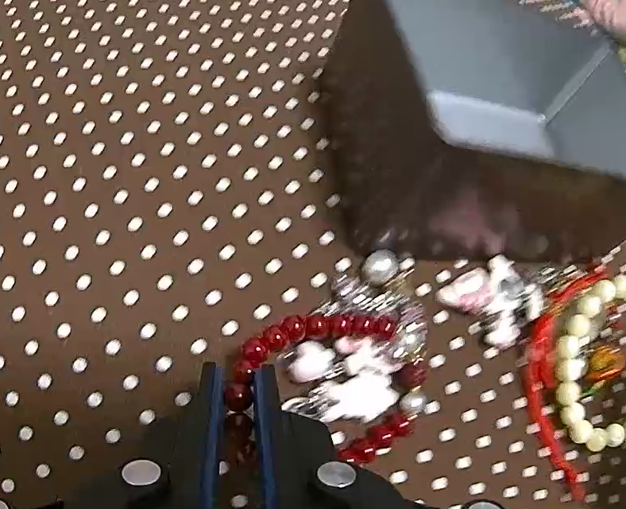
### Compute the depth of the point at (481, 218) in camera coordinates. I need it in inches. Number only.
6.4

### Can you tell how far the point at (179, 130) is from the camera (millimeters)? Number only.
180

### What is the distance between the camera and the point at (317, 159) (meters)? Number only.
0.193

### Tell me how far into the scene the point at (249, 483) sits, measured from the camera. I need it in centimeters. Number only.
13.1

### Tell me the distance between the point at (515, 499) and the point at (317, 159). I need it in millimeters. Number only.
154

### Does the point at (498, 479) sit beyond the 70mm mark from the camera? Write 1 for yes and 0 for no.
1

